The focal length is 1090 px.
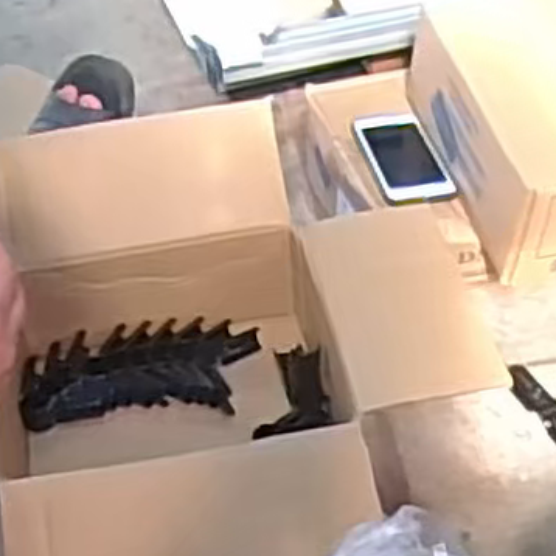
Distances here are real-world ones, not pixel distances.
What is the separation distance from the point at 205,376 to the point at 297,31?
51.2 cm

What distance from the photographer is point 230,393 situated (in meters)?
1.105

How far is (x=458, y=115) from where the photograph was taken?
1135 millimetres

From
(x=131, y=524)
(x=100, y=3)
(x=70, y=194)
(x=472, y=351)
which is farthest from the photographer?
(x=100, y=3)

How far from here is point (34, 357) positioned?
114.3 cm

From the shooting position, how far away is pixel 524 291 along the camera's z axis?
1.245 metres

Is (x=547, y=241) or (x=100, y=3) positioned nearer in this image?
(x=547, y=241)

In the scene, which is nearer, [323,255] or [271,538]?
[271,538]

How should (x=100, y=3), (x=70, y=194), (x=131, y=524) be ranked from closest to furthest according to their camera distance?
(x=131, y=524) < (x=70, y=194) < (x=100, y=3)

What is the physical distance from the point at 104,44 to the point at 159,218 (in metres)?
0.637

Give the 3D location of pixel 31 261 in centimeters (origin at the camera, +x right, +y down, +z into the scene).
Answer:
(-25.6, -1.7, 112.9)

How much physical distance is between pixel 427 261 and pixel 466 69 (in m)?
0.208

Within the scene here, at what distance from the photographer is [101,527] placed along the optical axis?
0.864m

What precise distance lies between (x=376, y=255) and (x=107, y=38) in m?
0.811

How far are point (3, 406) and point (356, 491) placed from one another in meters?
0.391

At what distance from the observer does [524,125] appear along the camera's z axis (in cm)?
105.3

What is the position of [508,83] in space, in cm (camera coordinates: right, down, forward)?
(22.7, -19.2, 108.4)

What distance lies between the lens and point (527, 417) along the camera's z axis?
108.6 cm

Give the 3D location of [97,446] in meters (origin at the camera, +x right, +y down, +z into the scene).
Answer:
(-0.184, 0.171, 1.097)

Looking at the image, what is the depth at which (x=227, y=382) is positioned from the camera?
111.2 centimetres

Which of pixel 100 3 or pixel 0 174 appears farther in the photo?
pixel 100 3

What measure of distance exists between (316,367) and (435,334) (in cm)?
14.5
